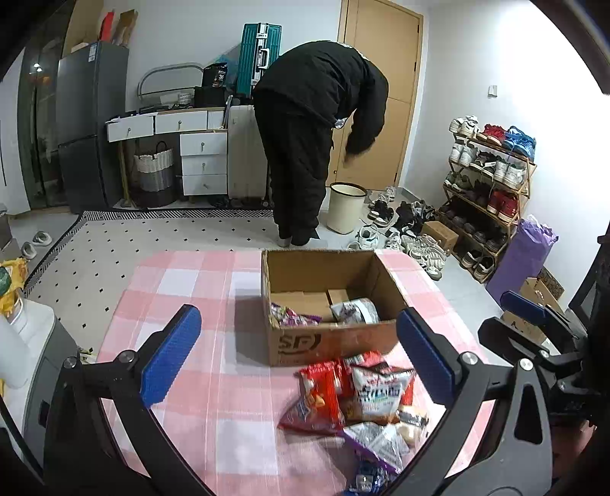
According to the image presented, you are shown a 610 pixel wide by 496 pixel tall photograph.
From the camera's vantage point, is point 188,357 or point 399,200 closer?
point 188,357

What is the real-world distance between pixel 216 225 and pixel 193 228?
199 mm

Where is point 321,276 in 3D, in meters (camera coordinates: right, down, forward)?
(0.048, 0.070, 0.492)

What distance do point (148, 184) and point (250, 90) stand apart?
121.9 cm

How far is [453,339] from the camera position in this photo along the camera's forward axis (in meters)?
0.409

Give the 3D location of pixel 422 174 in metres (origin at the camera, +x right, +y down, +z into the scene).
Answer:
(1.579, -0.868, 2.624)

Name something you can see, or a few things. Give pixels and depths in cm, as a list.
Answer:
- cream bin (345,208): 178.3 cm
- pink checked tablecloth (183,382): 30.5 cm

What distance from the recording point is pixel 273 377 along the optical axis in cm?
34.6

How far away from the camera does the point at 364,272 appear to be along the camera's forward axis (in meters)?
0.498

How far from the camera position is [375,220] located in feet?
6.947

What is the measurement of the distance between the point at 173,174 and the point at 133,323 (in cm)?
193.2

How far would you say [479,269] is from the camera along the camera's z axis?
1.591 meters

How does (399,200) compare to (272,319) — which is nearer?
(272,319)

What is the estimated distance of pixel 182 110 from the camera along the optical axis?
5.029 ft

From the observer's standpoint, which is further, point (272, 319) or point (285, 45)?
point (285, 45)

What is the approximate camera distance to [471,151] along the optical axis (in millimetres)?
1534

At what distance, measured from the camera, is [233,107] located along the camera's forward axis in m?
1.596

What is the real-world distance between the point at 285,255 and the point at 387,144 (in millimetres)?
2812
